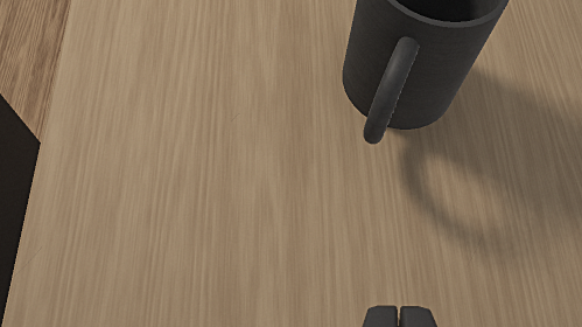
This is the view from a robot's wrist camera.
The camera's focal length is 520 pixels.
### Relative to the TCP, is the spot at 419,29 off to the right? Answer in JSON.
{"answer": true}

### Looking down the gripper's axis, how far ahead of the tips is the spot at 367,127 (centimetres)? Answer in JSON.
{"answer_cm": 12.1}

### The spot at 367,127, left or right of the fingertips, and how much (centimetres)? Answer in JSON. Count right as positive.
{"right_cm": -0.8}

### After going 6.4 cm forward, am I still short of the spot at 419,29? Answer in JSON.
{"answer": true}

